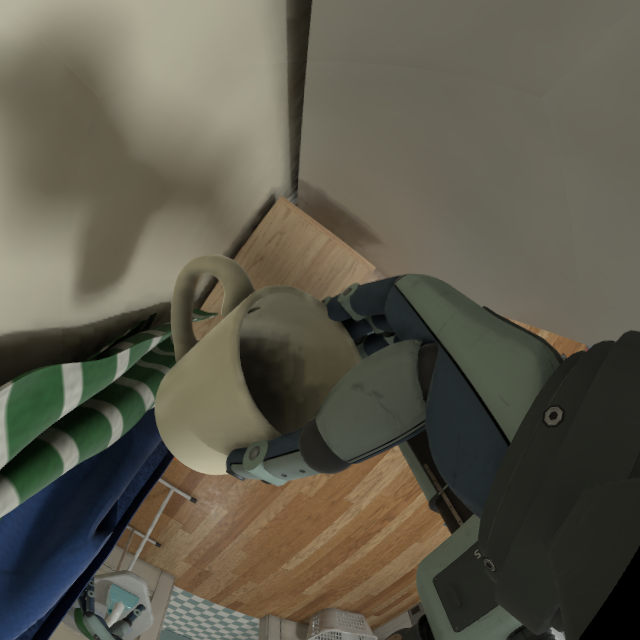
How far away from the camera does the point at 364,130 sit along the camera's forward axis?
1.216 feet

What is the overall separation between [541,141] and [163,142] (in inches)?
12.19

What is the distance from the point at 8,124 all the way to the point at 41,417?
0.198 m

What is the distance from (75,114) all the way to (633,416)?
24.4 centimetres

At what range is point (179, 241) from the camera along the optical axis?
0.456 metres

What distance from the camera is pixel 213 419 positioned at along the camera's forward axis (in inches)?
4.78

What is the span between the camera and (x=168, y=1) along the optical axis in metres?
0.111

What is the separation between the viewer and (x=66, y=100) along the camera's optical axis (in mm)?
111

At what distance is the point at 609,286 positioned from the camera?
254 mm

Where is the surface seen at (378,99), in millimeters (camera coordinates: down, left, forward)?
(-229, -61, 284)

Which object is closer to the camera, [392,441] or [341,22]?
[392,441]

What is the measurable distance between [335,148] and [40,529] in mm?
737

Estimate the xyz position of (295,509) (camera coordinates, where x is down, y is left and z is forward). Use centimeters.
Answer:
(112.8, 14.6, 173.0)

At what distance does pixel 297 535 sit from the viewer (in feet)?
5.829

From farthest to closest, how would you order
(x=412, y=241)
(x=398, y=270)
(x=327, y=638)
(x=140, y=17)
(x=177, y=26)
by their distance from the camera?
(x=327, y=638) > (x=398, y=270) > (x=412, y=241) > (x=177, y=26) > (x=140, y=17)

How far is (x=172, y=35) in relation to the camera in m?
0.140

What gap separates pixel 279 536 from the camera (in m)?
1.769

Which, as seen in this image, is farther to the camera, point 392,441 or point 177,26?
point 177,26

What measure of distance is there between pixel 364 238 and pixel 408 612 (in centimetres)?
314.9

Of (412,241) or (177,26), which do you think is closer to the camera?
(177,26)

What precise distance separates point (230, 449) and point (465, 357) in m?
0.101

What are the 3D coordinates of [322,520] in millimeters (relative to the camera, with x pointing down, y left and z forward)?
(1233, -15, 1763)

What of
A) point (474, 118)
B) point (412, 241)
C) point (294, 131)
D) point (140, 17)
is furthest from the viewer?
point (412, 241)
